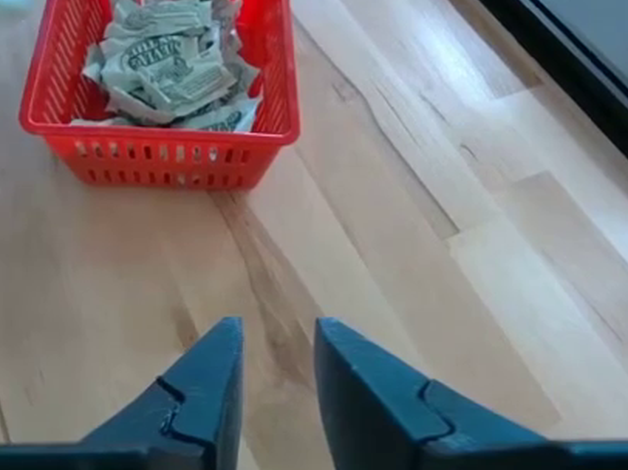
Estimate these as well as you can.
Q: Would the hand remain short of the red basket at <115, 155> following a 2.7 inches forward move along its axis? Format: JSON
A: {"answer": true}
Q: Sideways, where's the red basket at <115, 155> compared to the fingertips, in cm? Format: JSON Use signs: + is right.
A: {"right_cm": -6.6}
